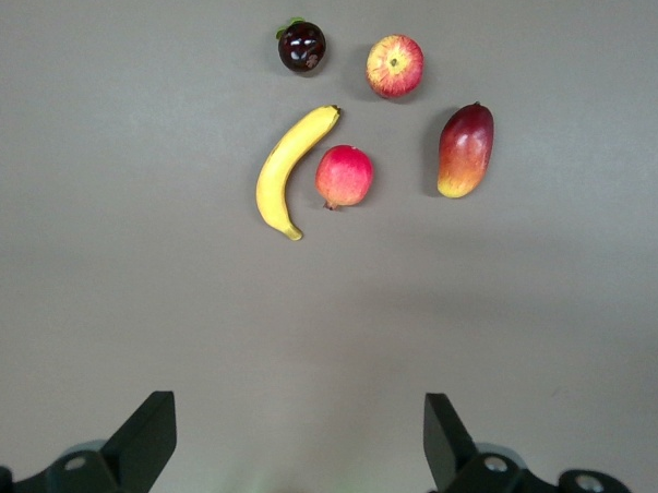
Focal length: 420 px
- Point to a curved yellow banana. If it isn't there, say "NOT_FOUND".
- 274,177
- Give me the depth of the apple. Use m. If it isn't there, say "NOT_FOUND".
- 0.517 meters.
